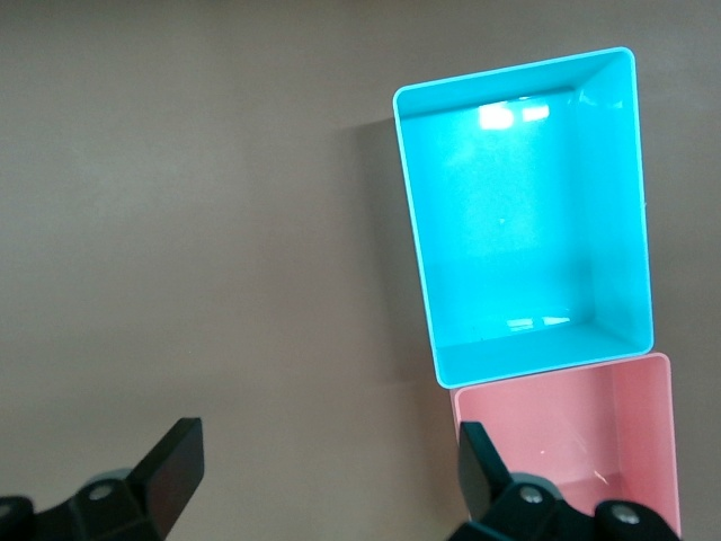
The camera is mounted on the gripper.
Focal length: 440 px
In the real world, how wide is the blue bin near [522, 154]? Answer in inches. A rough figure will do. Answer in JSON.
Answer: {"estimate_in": 10}
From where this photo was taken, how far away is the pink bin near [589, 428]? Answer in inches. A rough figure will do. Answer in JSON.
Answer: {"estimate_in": 23}
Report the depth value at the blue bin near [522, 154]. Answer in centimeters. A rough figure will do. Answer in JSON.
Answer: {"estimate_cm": 53}
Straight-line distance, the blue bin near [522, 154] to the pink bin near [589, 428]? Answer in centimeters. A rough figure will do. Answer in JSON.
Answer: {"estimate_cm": 38}
